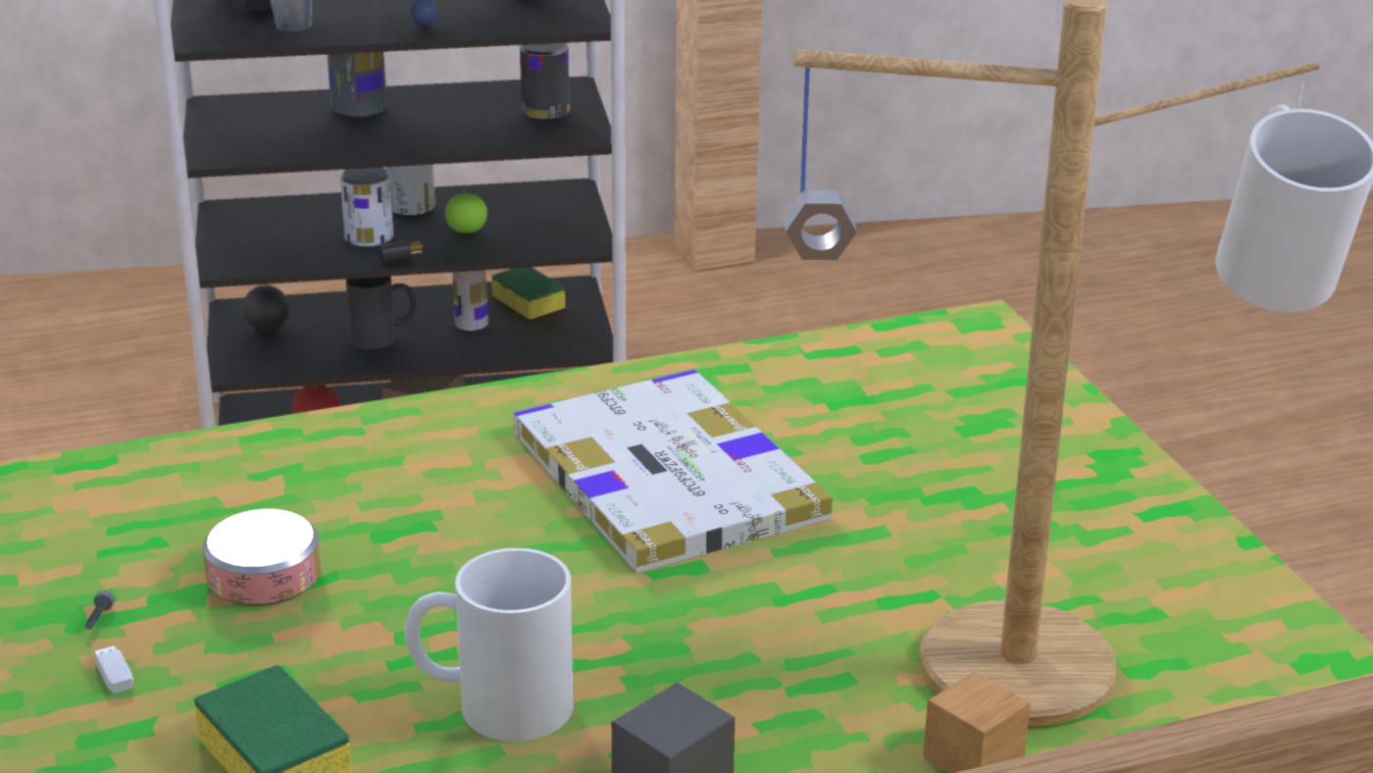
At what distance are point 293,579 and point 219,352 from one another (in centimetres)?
185.9

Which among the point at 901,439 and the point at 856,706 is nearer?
the point at 856,706

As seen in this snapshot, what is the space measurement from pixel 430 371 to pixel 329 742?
1.965m

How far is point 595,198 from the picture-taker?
3.472m

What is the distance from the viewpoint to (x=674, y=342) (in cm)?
382.6

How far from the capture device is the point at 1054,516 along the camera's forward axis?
170.4 cm

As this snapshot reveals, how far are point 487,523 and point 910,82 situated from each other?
262.5cm

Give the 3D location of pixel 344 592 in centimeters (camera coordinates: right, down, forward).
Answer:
(-25.4, 15.3, 160.2)

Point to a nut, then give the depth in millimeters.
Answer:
(823, 243), 1350 millimeters

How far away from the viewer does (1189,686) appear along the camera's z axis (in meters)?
1.512

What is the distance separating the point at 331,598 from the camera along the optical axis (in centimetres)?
159.6

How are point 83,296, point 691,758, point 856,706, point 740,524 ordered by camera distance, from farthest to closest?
point 83,296
point 740,524
point 856,706
point 691,758

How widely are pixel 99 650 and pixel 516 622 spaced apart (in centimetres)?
32.8

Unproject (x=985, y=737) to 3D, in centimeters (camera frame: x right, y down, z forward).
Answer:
(19.2, 22.6, 139.1)

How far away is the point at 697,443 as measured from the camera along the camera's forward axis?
175.6 centimetres

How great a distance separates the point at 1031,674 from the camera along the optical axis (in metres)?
1.499

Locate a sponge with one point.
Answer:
(271, 727)

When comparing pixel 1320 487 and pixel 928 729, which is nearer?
pixel 928 729

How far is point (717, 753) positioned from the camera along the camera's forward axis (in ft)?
4.587
